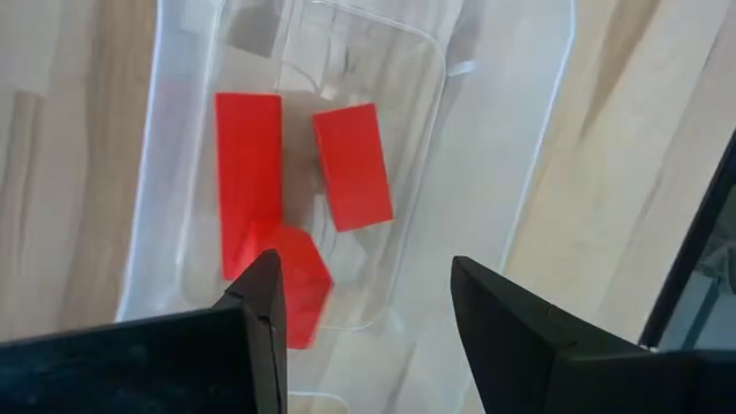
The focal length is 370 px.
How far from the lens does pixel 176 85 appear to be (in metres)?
0.17

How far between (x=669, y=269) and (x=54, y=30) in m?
0.40

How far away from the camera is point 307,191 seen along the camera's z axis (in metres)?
0.20

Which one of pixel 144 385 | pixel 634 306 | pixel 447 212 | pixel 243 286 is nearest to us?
pixel 144 385

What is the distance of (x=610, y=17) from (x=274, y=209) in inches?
8.83

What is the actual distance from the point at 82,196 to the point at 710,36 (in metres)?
0.38

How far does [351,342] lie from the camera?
227 millimetres

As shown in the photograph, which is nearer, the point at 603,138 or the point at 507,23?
the point at 507,23

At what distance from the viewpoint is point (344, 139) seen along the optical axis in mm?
179

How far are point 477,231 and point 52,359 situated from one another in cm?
21.7

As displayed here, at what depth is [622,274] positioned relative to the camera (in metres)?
0.27

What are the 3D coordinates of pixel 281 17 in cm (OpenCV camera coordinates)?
(-4.3, -9.2, 17.7)

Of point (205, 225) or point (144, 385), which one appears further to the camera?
point (205, 225)

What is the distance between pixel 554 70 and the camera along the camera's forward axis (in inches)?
8.59

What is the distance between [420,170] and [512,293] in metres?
0.14

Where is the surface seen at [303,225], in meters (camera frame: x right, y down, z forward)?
(-0.037, 0.009, 0.203)

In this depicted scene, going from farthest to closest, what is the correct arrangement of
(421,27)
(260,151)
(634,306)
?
(634,306) → (421,27) → (260,151)

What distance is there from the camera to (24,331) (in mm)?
182

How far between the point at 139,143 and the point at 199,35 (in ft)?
0.19

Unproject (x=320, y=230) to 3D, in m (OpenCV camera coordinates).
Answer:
(-0.028, 0.011, 0.206)

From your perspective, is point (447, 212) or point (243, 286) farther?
point (447, 212)

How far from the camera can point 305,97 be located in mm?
188

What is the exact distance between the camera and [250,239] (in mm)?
178
